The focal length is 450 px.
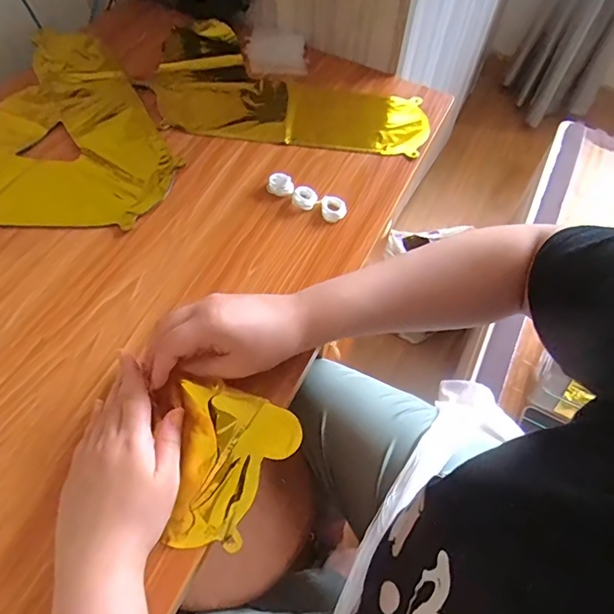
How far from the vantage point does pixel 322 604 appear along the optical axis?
0.688 m

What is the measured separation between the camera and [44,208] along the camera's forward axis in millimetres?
504

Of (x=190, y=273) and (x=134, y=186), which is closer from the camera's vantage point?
(x=190, y=273)

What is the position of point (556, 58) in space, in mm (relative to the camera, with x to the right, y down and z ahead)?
(868, -863, 1573)

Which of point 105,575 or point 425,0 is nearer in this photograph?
point 105,575

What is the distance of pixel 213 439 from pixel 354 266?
233mm

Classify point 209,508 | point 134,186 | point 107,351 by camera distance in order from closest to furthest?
point 209,508, point 107,351, point 134,186

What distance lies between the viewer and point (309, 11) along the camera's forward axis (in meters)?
0.634

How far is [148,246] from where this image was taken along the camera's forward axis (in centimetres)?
48.4

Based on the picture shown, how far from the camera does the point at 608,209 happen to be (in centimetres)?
106.7

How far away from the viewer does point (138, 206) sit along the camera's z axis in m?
0.512

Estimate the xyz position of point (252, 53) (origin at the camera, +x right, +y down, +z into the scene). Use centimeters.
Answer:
(-8.6, -40.2, 71.7)

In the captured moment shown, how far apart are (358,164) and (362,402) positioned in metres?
0.317

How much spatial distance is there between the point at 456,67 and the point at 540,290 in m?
1.135

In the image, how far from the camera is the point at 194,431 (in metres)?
0.371

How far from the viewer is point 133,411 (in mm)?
357

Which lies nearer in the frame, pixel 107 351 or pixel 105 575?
pixel 105 575

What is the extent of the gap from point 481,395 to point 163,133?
1.988ft

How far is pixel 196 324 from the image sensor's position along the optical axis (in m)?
0.359

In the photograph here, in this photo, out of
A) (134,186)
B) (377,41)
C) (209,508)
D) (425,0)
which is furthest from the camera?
(425,0)

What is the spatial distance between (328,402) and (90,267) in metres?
0.349

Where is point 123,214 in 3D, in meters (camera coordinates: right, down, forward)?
(-0.206, -0.104, 0.507)

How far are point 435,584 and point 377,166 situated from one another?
1.442 ft
